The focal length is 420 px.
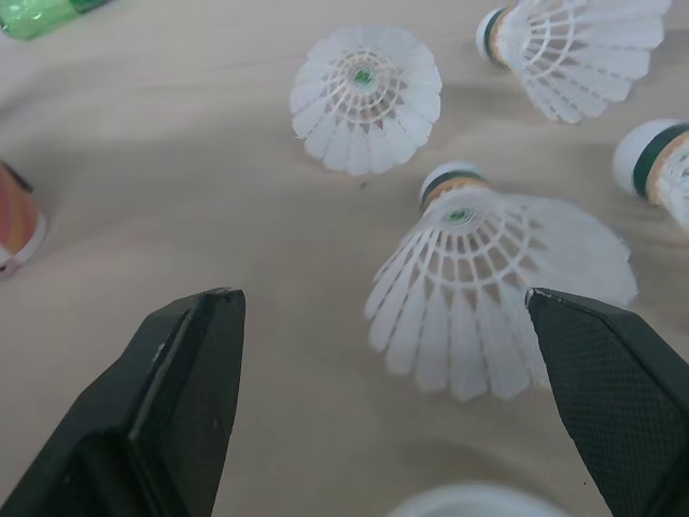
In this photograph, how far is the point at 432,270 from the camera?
15.1 centimetres

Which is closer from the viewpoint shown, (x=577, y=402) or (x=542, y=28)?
(x=577, y=402)

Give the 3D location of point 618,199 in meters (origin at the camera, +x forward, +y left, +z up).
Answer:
(0.155, -0.101, 0.023)

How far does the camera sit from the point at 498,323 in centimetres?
12.6

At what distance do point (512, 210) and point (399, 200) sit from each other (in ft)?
0.157

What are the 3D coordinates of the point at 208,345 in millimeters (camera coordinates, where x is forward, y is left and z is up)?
(71, 23, -14)

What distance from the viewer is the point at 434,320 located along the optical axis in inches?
5.43

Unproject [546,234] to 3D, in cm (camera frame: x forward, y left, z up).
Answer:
(14.8, -7.1, 0.9)

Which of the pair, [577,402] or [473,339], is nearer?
[577,402]

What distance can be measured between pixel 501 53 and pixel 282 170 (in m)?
0.123

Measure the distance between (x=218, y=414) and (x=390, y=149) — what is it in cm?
15.8

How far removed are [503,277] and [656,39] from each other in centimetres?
13.9

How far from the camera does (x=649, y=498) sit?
6.3 centimetres

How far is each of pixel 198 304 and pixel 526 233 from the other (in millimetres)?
119

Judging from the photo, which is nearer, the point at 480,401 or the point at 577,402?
the point at 577,402

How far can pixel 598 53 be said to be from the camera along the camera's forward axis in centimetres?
18.9

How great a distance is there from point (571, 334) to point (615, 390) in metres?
0.016

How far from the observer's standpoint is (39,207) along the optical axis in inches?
10.15

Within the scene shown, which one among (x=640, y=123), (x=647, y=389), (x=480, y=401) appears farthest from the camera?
(x=640, y=123)

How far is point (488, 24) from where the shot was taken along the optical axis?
214 mm

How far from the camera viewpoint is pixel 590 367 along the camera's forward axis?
76 mm

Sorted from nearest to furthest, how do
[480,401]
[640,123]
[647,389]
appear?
[647,389] → [480,401] → [640,123]

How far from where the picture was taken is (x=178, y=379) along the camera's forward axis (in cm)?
6.3
